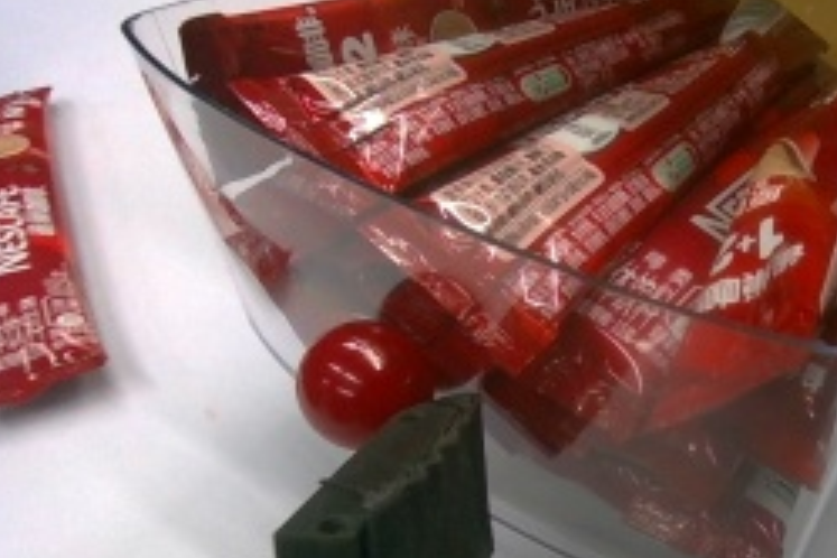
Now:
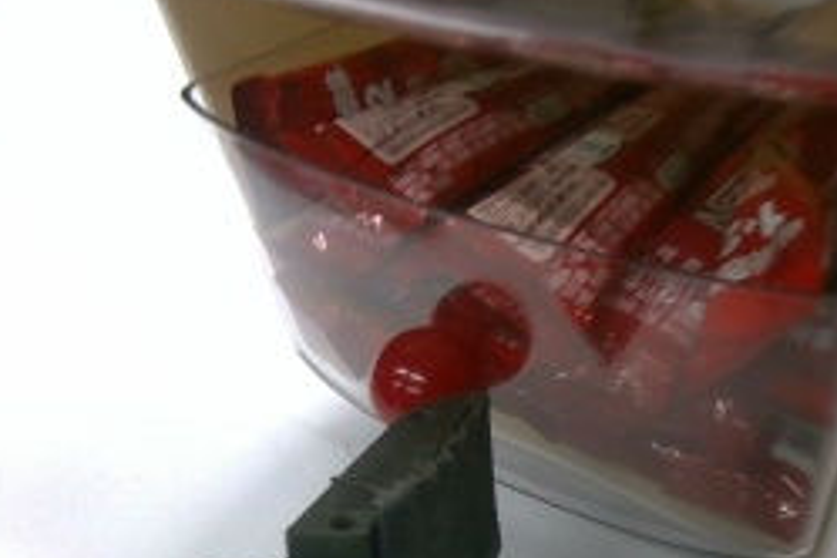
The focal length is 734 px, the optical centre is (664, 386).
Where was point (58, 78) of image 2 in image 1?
out of view
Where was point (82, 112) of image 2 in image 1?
out of view
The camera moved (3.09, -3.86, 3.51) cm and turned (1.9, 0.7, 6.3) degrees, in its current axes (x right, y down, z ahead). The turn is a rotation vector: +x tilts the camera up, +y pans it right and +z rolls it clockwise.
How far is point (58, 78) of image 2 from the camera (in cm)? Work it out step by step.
Match in image 1: out of view, so can't triangulate
Depth ≈ 31.7 cm
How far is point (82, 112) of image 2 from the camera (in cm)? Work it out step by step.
Match in image 1: out of view, so can't triangulate
Depth ≈ 29.4 cm
